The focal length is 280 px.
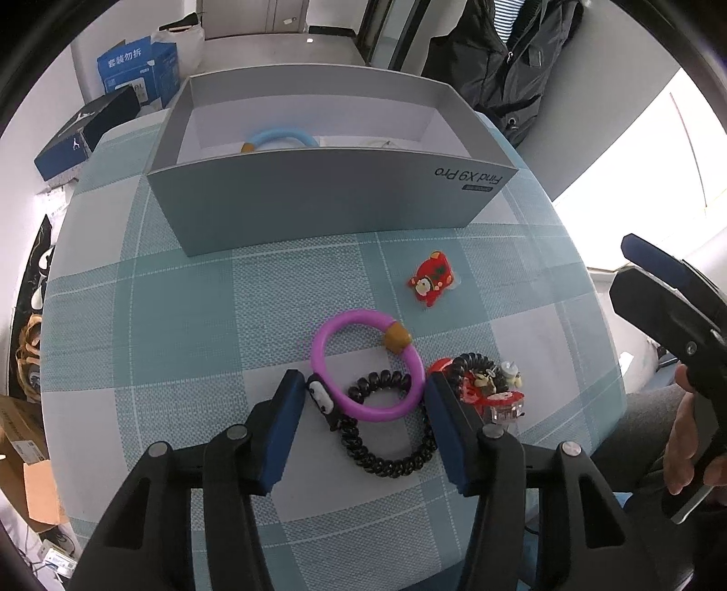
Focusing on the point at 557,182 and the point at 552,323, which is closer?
the point at 552,323

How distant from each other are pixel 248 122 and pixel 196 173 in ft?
0.326

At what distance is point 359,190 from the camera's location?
12.0cm

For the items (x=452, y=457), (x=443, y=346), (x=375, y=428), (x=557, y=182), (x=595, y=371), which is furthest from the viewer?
(x=557, y=182)

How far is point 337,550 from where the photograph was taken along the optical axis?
0.097 meters

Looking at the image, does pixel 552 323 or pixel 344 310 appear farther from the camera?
pixel 552 323

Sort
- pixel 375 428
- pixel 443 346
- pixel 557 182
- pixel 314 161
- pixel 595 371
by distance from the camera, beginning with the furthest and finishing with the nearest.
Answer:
pixel 557 182 → pixel 595 371 → pixel 443 346 → pixel 375 428 → pixel 314 161

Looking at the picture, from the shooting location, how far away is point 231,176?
0.292 ft

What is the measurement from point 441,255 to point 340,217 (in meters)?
0.055

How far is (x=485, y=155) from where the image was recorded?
14.4 centimetres

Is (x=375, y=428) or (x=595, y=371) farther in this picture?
(x=595, y=371)

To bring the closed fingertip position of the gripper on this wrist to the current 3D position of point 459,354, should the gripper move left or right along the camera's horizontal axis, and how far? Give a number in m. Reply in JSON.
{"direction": "right", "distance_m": 0.053}

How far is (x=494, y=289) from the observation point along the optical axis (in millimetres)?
169

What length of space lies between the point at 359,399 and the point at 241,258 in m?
0.092

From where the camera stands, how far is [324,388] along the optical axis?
111 millimetres

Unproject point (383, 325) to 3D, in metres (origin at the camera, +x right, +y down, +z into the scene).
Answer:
(0.009, 0.007, 0.130)

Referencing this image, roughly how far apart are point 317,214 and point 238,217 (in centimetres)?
3.8

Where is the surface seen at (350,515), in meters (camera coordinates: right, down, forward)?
(-0.006, 0.096, 0.105)

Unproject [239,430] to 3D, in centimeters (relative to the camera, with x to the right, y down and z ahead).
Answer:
(-3.7, 3.6, 7.3)

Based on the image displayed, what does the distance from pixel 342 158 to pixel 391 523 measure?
165 mm

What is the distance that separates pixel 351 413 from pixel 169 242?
13.2cm

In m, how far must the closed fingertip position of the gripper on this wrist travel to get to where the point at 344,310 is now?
0.037

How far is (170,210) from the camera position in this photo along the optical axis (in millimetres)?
91

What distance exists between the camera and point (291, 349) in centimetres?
12.7

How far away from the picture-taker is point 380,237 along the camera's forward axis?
16.0 centimetres

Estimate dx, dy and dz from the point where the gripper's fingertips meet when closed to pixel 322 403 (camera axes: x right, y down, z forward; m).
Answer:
(-0.016, 0.003, -0.023)

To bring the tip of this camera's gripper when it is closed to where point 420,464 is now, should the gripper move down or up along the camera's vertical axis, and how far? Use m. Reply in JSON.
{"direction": "down", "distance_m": 0.038}
